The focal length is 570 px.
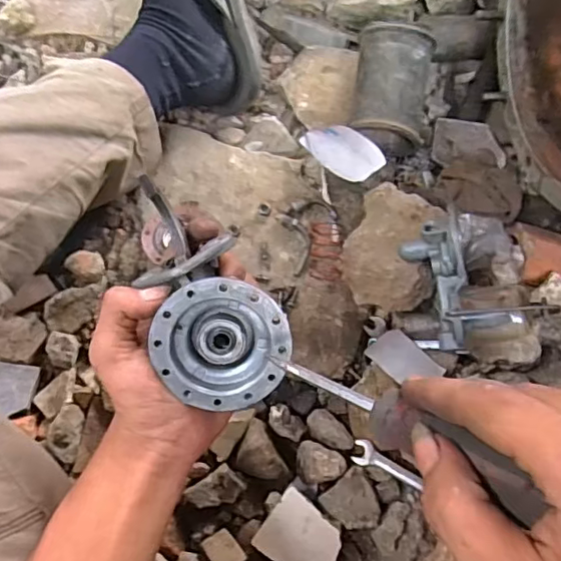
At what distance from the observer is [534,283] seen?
559 mm

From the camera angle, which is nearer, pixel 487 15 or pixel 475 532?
pixel 475 532

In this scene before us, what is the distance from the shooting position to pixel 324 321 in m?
0.571

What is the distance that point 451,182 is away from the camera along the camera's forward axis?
574 mm

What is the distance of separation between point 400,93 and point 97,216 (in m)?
0.338

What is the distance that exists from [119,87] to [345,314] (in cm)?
30.4

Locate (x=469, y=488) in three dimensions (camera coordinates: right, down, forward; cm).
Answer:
(6.5, 7.1, 19.6)

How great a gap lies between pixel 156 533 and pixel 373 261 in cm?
33.4

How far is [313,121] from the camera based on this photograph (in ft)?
2.056

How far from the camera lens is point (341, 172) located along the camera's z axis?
597mm

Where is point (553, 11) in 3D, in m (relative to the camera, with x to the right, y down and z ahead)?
(0.234, -0.230, 0.490)

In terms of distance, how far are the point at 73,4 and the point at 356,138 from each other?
14.62 inches

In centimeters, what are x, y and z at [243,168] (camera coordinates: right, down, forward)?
(-3.8, -11.7, 60.1)

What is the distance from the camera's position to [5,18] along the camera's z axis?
642 millimetres

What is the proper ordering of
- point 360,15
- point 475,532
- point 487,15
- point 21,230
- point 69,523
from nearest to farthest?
point 475,532
point 69,523
point 21,230
point 487,15
point 360,15

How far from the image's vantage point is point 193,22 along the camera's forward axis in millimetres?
571

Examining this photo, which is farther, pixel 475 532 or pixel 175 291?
pixel 175 291

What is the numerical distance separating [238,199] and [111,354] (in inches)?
12.34

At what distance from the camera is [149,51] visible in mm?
554

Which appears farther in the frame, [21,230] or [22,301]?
[22,301]

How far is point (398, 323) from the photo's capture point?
22.79 inches

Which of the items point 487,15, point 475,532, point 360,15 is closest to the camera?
point 475,532

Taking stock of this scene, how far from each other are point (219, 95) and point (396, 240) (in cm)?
24.1
